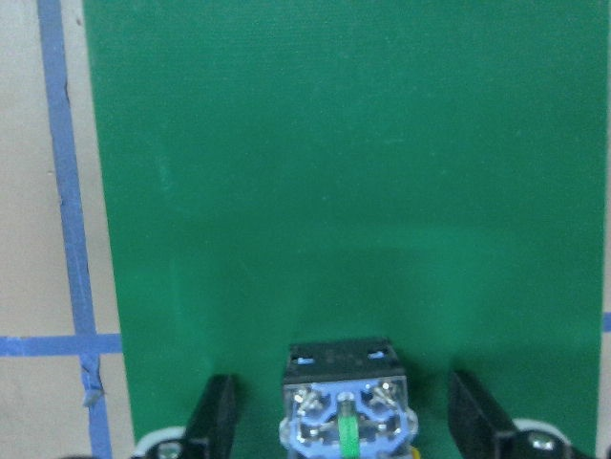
The 3D distance between the spot at pixel 277,14 and the spot at pixel 64,284 comes to 16.1 cm.
The depth of the spot at pixel 306,103 is 12.9 cm.
The distance from the camera to the spot at pixel 64,284 minus the distance to the spot at pixel 465,317 comes out to 7.1 cm.
The spot at pixel 277,14 appears at a camera distance of 12.6 cm.
